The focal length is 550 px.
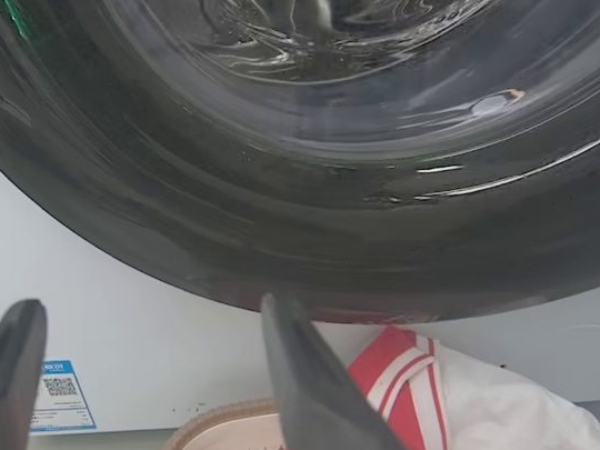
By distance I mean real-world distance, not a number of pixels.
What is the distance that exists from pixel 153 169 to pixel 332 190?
0.349ft

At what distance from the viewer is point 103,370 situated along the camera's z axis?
44.5cm

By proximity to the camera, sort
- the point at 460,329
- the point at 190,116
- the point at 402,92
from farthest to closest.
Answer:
the point at 460,329 → the point at 402,92 → the point at 190,116

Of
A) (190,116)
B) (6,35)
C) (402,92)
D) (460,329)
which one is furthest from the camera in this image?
(460,329)

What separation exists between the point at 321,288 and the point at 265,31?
0.165m

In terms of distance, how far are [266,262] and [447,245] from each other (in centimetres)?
10.8

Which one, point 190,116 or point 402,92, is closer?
point 190,116

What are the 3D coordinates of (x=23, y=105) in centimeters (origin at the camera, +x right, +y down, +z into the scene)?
(-14.5, -6.5, 27.2)

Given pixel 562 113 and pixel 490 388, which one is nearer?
pixel 562 113

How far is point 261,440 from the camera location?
1.357ft

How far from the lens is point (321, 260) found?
0.349 metres

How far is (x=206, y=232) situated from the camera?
13.14 inches

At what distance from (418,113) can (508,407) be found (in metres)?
0.212

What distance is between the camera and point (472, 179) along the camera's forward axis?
344 mm

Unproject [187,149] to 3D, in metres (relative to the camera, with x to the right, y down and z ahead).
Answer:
(-0.066, -0.044, 0.316)

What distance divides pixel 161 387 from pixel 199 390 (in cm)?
3.4

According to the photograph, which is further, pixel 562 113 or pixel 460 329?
pixel 460 329

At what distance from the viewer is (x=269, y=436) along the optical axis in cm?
41.2

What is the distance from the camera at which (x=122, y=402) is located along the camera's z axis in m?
0.475

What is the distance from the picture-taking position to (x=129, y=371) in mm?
451

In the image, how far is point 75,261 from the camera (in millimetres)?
372

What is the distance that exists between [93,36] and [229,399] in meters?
0.337

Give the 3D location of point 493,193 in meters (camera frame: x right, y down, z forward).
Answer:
(0.108, -0.017, 0.345)
